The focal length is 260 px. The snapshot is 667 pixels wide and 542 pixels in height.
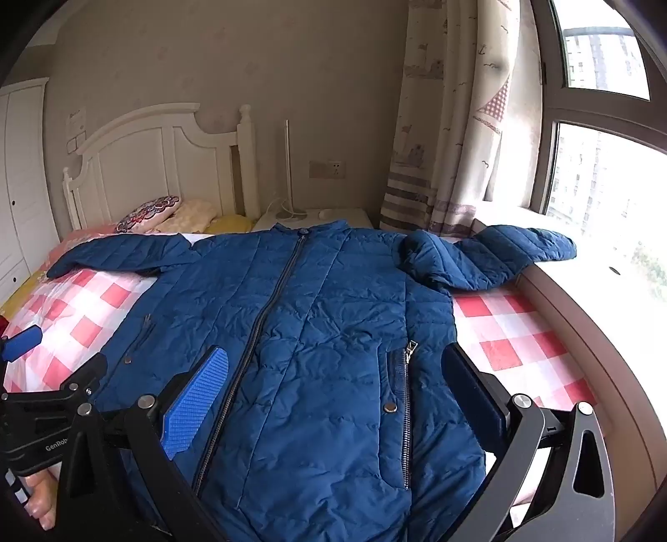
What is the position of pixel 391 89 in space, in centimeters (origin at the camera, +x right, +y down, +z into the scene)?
(27.4, -89.7, 99.6)

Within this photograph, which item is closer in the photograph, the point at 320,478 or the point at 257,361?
the point at 320,478

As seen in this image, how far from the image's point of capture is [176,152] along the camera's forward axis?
3.397 ft

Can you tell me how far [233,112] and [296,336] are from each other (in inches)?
47.81

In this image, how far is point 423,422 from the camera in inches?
7.21

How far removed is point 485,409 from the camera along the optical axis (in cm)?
6.4

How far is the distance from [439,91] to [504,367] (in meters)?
0.931

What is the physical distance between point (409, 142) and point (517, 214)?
0.487m

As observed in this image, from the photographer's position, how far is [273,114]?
1.038m

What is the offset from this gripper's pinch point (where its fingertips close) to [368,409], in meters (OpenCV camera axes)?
(0.027, 0.080, 0.065)

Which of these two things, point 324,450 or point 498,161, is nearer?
point 324,450

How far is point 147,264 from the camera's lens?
0.433m

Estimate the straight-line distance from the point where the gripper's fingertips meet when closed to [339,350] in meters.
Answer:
0.139

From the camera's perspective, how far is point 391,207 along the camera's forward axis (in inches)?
39.65

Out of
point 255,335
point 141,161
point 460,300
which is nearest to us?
point 255,335

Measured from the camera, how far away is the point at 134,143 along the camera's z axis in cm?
95.1

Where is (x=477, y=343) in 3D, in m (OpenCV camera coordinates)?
(0.206, 0.103, 0.322)

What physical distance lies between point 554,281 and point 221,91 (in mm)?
1451

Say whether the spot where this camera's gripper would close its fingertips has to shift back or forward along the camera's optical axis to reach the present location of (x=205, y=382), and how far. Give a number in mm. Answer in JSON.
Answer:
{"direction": "back", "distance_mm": 47}

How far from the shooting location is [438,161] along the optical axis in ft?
2.333

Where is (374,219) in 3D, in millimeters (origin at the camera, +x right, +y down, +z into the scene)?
(209, -282, 1328)

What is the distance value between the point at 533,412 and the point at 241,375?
247mm

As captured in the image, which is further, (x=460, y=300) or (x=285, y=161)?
(x=285, y=161)

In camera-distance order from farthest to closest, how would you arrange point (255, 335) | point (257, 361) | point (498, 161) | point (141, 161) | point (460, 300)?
point (141, 161)
point (498, 161)
point (460, 300)
point (255, 335)
point (257, 361)

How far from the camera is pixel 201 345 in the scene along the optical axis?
0.267 m

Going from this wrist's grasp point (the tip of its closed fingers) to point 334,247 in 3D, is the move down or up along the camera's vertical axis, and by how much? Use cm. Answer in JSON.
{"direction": "up", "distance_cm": 8.8}

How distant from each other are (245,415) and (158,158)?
1.431 metres
